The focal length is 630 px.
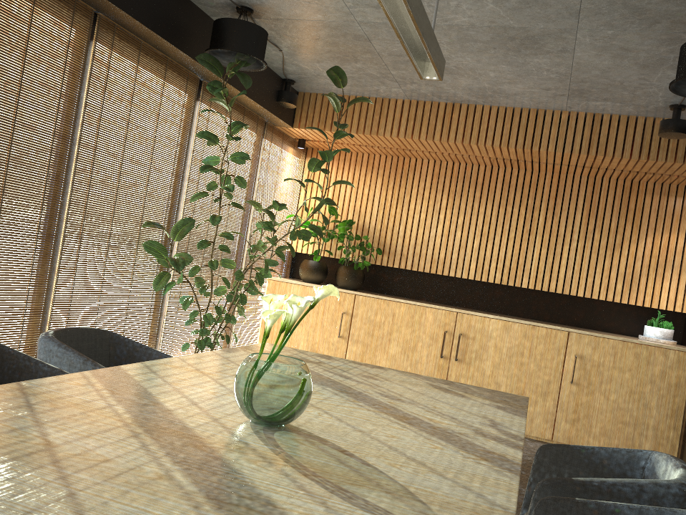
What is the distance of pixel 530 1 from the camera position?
4.28 m

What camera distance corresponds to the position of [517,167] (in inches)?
304

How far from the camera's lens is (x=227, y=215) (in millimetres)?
6811

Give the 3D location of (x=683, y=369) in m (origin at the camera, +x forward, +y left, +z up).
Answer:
(6.59, -3.52, -1.16)

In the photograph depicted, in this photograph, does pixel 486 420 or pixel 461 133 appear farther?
pixel 461 133

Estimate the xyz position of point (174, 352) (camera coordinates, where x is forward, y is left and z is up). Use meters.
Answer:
(6.18, 1.65, -0.93)

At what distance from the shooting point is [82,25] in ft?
14.5

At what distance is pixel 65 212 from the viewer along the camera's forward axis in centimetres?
454

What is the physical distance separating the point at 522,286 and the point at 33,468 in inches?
268

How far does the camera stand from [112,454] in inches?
69.2

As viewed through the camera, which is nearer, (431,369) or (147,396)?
(147,396)

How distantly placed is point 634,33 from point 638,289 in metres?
3.71

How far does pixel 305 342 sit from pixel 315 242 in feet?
4.40

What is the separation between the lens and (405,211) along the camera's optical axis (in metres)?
8.17

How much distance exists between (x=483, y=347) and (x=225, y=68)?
4069mm

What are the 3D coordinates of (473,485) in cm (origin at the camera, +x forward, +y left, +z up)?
(200, -41, -72)

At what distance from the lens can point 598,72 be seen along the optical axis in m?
5.37

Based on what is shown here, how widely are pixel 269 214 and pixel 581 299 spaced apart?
394cm

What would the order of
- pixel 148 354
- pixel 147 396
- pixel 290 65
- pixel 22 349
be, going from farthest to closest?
pixel 290 65
pixel 22 349
pixel 148 354
pixel 147 396

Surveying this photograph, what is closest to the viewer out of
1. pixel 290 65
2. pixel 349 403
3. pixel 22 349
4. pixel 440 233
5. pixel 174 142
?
pixel 349 403

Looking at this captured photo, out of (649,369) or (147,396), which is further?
(649,369)

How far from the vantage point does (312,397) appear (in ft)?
9.56

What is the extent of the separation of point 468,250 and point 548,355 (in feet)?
5.38
